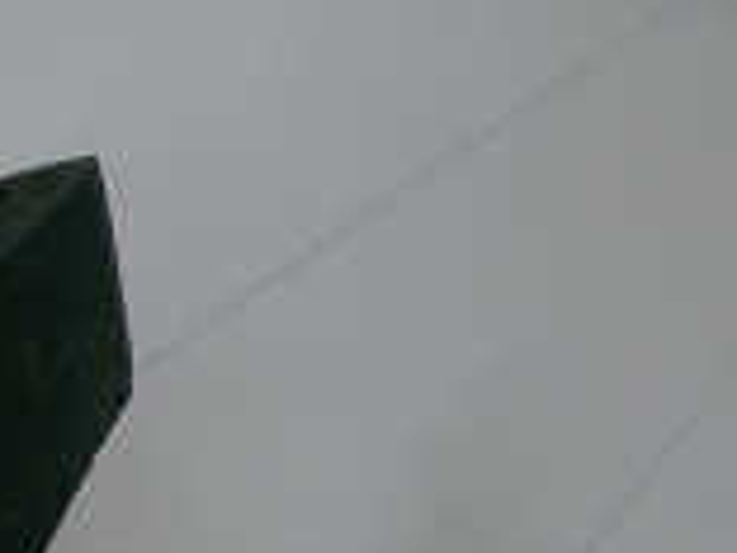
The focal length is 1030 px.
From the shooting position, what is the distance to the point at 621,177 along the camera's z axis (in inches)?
10.72

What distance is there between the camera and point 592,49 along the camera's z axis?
0.32 meters

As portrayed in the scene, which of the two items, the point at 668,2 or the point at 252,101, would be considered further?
the point at 668,2

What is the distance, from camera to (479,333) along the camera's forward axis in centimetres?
22.7

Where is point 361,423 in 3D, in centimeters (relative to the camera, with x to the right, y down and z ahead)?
(-0.1, 3.0, 20.7)

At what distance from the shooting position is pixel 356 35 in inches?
12.23

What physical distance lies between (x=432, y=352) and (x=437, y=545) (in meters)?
0.05

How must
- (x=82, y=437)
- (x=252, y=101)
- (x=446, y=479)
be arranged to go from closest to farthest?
(x=82, y=437)
(x=446, y=479)
(x=252, y=101)

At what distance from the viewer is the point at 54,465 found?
8.8 centimetres

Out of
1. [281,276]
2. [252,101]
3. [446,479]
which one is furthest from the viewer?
[252,101]

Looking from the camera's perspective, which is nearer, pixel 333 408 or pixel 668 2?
pixel 333 408

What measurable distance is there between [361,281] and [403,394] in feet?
0.11

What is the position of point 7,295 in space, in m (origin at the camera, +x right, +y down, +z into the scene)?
(-0.027, 0.002, 0.082)

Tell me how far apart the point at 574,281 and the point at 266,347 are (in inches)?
2.96

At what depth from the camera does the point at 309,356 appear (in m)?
0.22

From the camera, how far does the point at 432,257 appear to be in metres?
0.24

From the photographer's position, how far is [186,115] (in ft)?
0.90

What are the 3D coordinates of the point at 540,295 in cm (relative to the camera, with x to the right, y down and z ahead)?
(4.1, 0.4, 23.8)

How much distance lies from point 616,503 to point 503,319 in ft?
0.17

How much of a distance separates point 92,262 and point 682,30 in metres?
0.28

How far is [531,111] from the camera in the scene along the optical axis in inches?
11.46

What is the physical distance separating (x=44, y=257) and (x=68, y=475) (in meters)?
0.02
